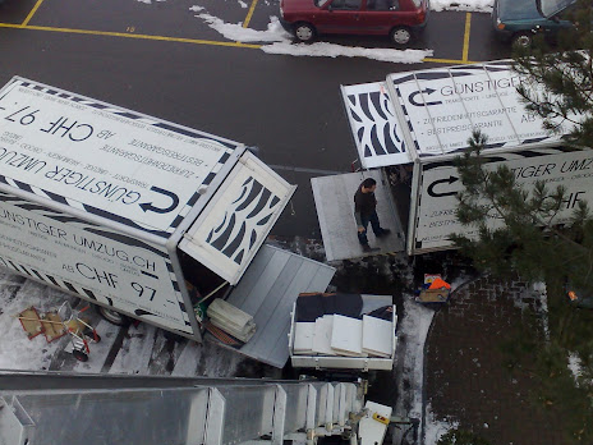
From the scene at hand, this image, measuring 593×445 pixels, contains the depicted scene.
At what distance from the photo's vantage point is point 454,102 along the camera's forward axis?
1066 centimetres

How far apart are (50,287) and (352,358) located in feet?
19.0

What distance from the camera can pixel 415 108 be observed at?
10659mm

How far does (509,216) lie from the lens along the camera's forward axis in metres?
8.19

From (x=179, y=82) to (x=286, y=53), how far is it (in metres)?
2.57

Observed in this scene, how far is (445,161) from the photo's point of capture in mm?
10158

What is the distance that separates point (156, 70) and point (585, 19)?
10667 millimetres

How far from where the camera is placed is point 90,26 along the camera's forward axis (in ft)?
56.4

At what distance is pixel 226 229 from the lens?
9660 millimetres

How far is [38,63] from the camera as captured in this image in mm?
16367

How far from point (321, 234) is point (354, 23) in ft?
18.5

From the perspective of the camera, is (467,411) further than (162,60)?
No

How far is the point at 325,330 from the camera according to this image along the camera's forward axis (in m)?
10.2

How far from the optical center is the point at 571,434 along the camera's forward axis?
7.00m

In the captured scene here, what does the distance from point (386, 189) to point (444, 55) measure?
4954 millimetres

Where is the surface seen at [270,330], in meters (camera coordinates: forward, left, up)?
(10.81, 0.40, -1.66)

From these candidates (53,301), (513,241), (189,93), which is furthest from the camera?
(189,93)

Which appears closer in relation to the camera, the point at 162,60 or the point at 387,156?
the point at 387,156

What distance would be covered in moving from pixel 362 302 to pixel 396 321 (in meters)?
1.12

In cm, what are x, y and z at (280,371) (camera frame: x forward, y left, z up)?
(1145, 26, -243)

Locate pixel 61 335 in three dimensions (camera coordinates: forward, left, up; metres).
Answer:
(11.89, 3.90, -1.88)

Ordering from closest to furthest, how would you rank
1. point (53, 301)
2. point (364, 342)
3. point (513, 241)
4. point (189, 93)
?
1. point (513, 241)
2. point (364, 342)
3. point (53, 301)
4. point (189, 93)

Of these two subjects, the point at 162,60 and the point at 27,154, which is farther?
the point at 162,60
